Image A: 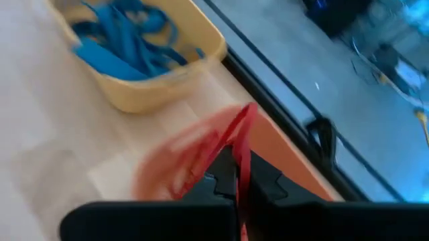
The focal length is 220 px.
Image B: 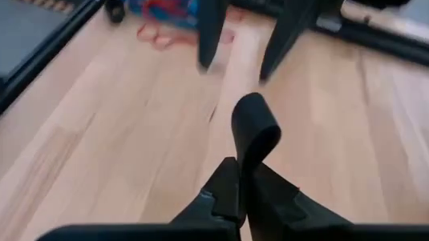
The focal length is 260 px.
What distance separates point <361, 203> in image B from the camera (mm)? 317
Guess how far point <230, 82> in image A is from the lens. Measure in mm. 339
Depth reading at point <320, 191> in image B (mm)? 315
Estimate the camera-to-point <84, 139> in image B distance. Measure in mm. 293
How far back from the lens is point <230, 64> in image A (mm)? 345
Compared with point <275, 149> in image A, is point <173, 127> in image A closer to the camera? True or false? false
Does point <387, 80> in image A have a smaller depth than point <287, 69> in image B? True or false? false
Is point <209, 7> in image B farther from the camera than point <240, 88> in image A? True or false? false
